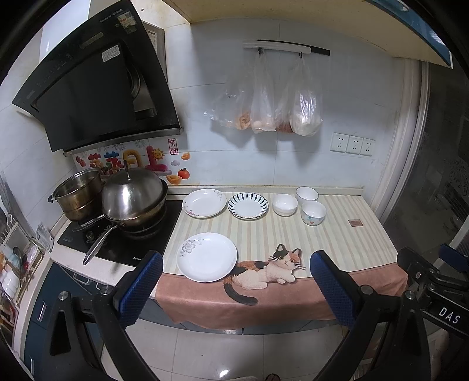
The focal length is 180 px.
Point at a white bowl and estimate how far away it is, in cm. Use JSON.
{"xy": [284, 204], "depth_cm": 82.7}
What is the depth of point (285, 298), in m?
0.484
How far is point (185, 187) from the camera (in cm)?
94.4
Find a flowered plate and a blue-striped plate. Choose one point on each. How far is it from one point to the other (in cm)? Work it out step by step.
Flowered plate: at (207, 257), depth ≈ 62.3 cm
Blue-striped plate: at (248, 205), depth ≈ 85.8 cm
Difference across the image ≈ 24.2 cm
Depth difference = 85.8 − 62.3 = 23.5 cm
Straight-line distance = √(difference across the image² + depth difference²) = √(24.2² + 23.5²) = 33.7 cm
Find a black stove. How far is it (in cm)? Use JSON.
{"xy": [121, 249], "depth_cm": 63.1}
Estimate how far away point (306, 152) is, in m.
0.787
